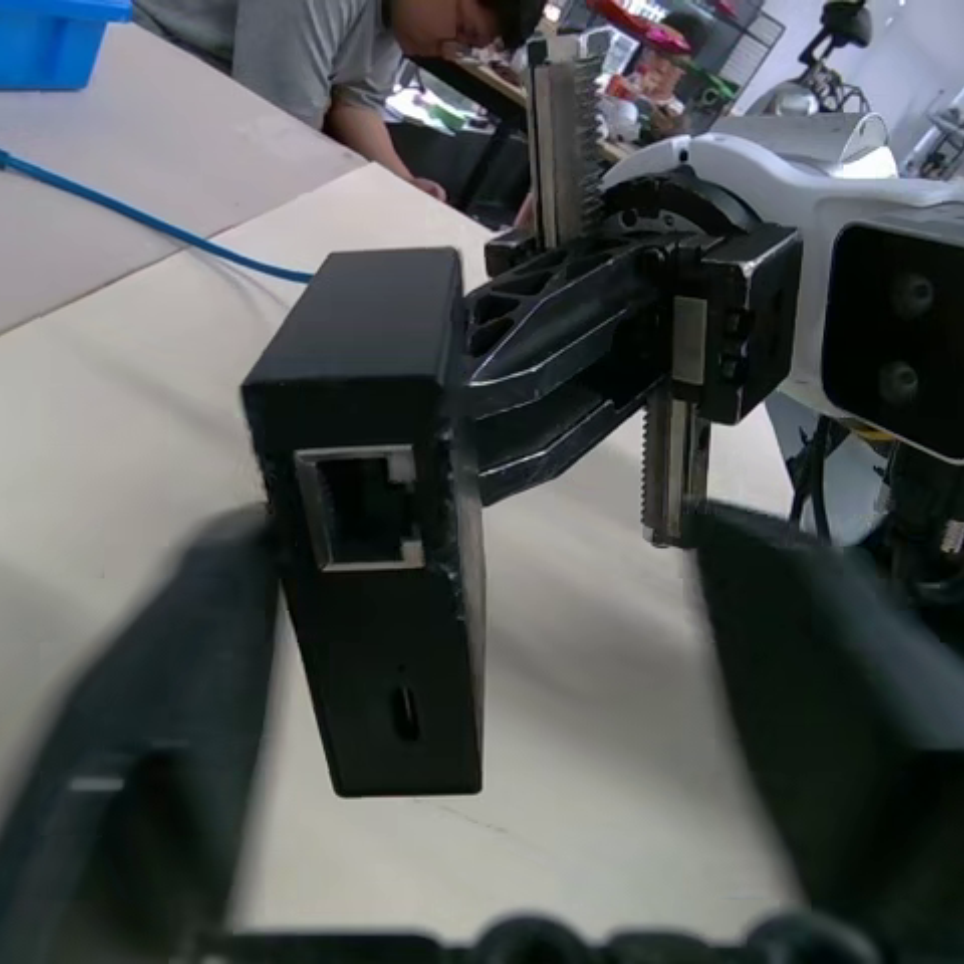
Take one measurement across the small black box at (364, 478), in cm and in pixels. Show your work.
Physical size: about 7.8 cm
Opposite edges: (344, 253), (392, 793)
Size in pixels = sqrt((392 - 344)^2 + (793 - 253)^2) = 542 px
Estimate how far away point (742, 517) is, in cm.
9.7
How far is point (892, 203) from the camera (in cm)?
14.8
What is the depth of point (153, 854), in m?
0.067
